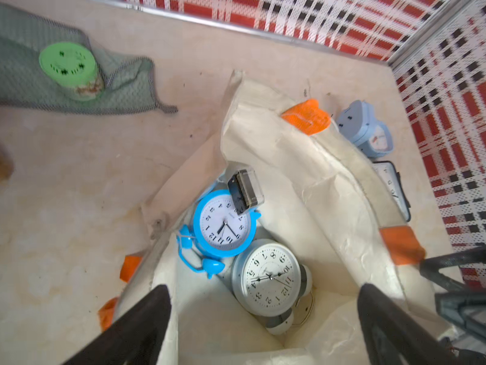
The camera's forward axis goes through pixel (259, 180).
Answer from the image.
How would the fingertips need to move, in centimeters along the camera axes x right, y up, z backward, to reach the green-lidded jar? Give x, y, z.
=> (-30.1, 22.1, -22.3)
